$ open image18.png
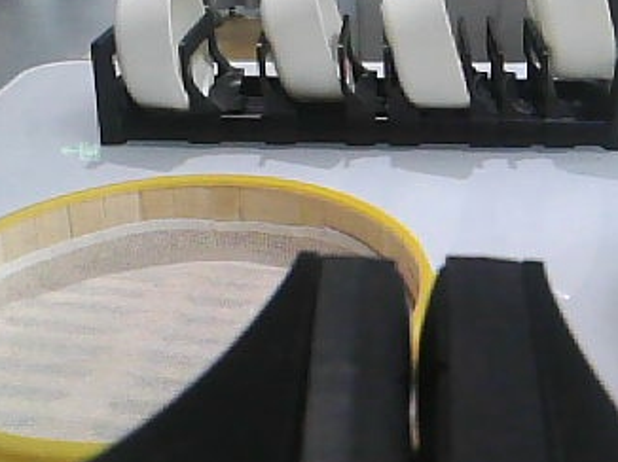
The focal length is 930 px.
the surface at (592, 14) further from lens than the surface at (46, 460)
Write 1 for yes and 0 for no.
1
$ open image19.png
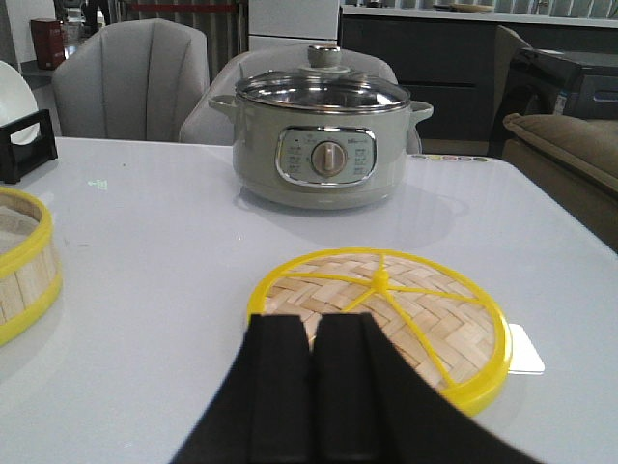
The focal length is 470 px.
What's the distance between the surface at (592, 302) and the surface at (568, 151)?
The real-world distance between the surface at (592, 302) and the surface at (568, 151) is approximately 1036 millimetres.
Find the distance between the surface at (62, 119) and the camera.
The distance between the lens and the surface at (62, 119) is 1407 millimetres.
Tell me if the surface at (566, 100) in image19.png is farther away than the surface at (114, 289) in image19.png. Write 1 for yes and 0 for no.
1
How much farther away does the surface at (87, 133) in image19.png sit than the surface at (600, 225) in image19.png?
The depth of the surface at (87, 133) in image19.png exceeds that of the surface at (600, 225) in image19.png by 251 millimetres.
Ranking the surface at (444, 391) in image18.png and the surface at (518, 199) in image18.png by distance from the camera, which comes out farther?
Comparing how far the surface at (444, 391) in image18.png and the surface at (518, 199) in image18.png are from the camera, the farther is the surface at (518, 199) in image18.png.
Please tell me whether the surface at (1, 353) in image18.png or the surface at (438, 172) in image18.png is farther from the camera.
Of the surface at (1, 353) in image18.png and the surface at (438, 172) in image18.png, the camera is farther from the surface at (438, 172) in image18.png.
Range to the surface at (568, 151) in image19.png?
The distance between the camera and the surface at (568, 151) in image19.png comes out to 1359 millimetres.
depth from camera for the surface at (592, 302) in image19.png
Seen from the camera, the surface at (592, 302) in image19.png lies at a depth of 473 millimetres.
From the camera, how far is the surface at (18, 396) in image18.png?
The z-distance from the camera to the surface at (18, 396) in image18.png is 404 millimetres.
